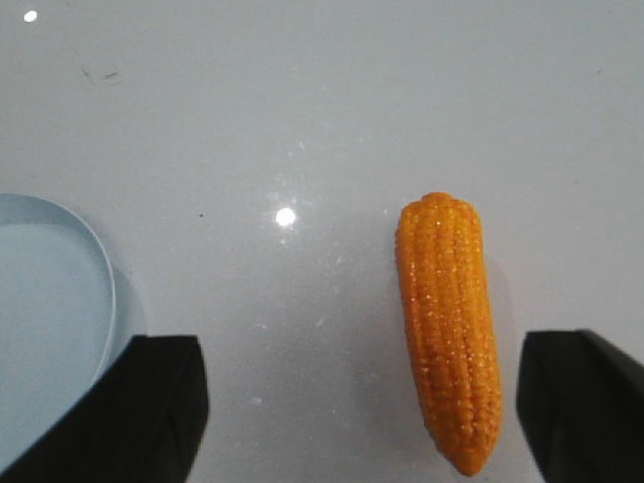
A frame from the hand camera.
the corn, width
4.1 cm
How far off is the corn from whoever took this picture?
28.2 cm
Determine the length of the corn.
13.6 cm
